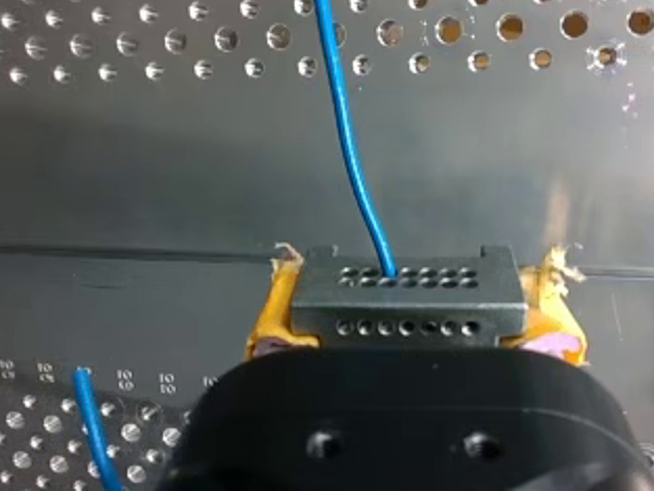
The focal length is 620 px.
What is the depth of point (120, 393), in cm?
27.0
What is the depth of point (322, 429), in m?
0.07
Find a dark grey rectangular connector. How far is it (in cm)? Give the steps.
Location: (452, 304)
Opposite edges: (295, 296), (521, 296)
Apparent size = 521 - 295 = 226 px
Real size ≈ 4.2 cm
Depth = focal length × real size / apparent size = 620 × 4.2 / 226 = 11.5 cm
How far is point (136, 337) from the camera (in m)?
0.26
